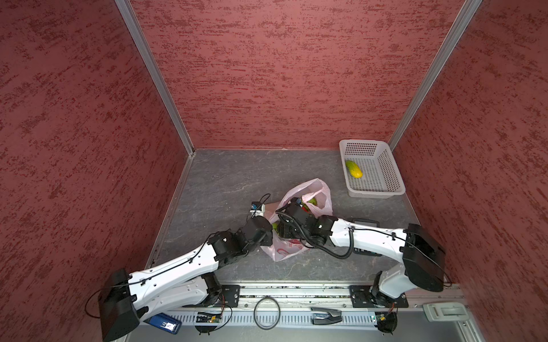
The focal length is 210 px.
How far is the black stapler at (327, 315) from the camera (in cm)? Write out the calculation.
Actual size ≈ 10.1 cm
Endpoints: (312, 315), (342, 315)
Size in pixels = 342 − 312 = 30 px
Depth = focal length × actual size ÷ size in pixels = 210 × 10.1 ÷ 30 = 70.7 cm
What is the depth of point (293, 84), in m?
0.949
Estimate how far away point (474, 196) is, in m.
0.720
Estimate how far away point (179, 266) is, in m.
0.474
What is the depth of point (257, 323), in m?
0.692
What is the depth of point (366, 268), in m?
0.826
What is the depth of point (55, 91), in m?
0.517
